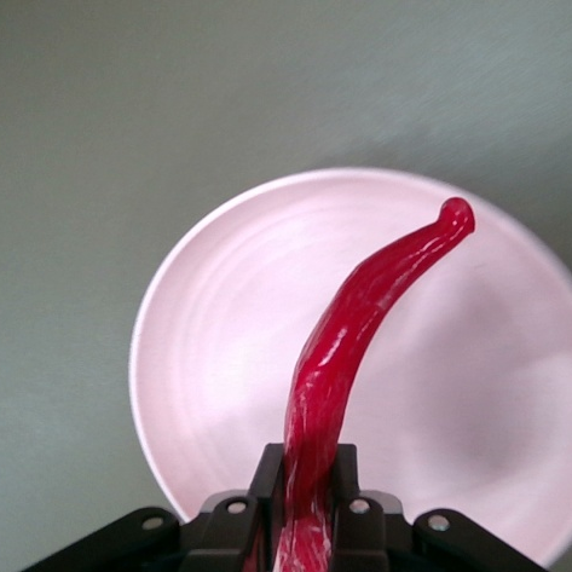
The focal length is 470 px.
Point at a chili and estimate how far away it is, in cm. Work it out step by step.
Pixel: (359, 315)
Endpoints: (277, 552), (412, 232)
Size in pixels = √((412 - 277)² + (552 - 232)²) = 347 px
True size ≈ 10.4 cm
Depth = focal length · true size / size in pixels = 470 · 10.4 / 347 = 14.1 cm
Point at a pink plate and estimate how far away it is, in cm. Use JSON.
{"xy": [215, 351], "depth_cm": 21.3}
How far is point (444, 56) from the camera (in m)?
0.171
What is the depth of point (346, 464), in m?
0.145
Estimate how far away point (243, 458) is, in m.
0.222
